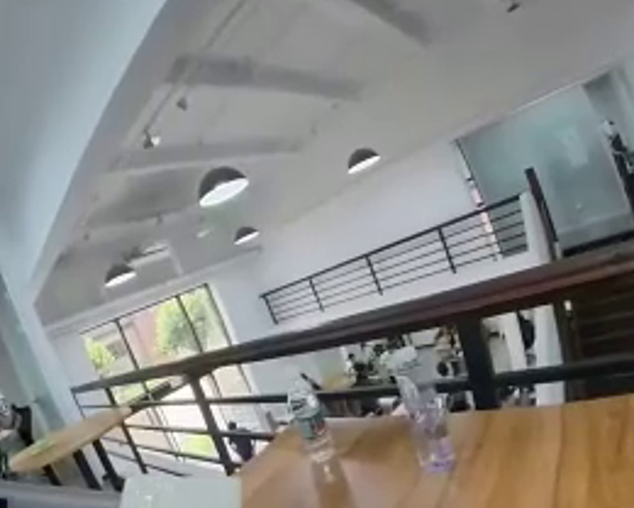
[request] how far away is the surface at 145,296 from the surface at 413,76
[reply] 5.39 m
[request] What is the distance between the surface at 288,257 and the surface at 103,289, measured point to point?
[reply] 3.71 m
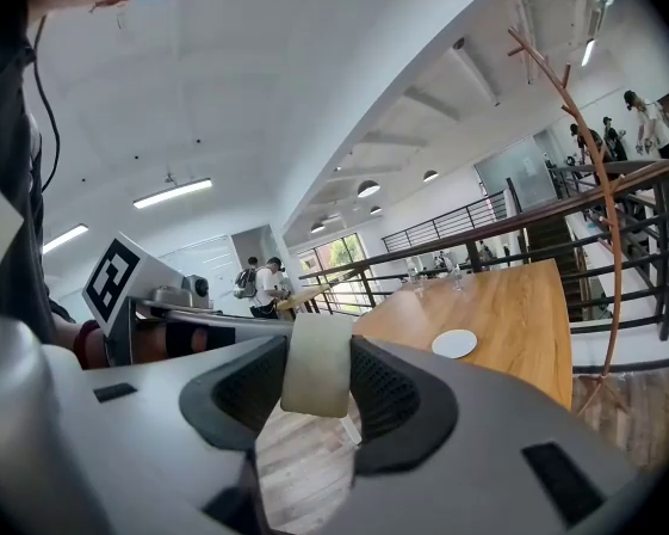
[request] how far away is the surface at 190,254 from the surface at 242,251
[reply] 1.10 m
[request] What is the distance between the surface at 204,217 and the surface at 384,223, measured point to point?
[reply] 6.84 m
